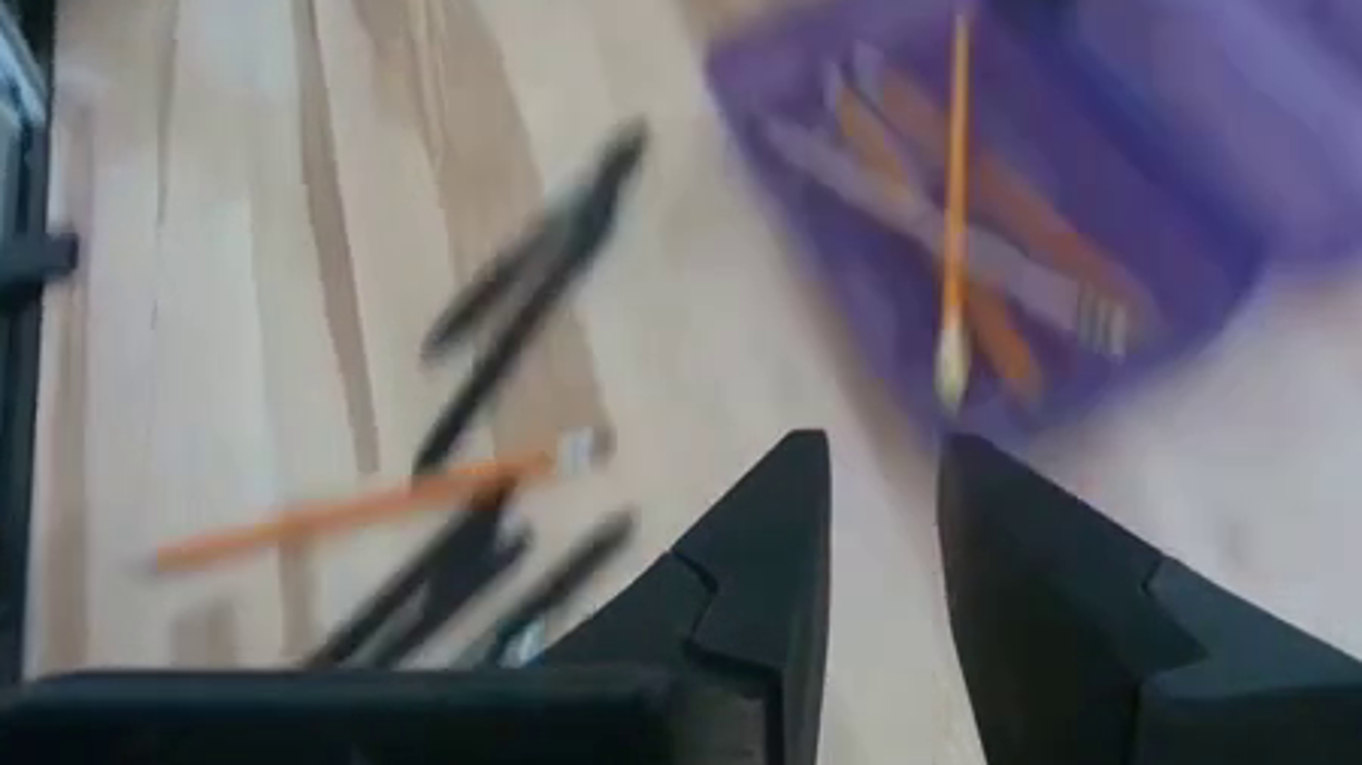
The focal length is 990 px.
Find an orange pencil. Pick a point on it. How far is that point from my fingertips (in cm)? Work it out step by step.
Where the fingertips would meet: pixel (884, 466), depth ≈ 10.9 cm
Orange pencil: pixel (446, 491), depth ≈ 37.3 cm
Forward = object depth - fingertip depth = 37.3 - 10.9 = 26.4 cm
Right of the fingertips ≈ -14.1 cm
Down from the fingertips ≈ 5.5 cm
Total distance = sqrt(forward^2 + right^2 + down^2) = sqrt(26.4^2 + (-14.1)^2 + 5.5^2) = 30.4 cm
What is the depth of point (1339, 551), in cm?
32.7
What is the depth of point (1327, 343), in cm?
36.4
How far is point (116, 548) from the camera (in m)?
0.379
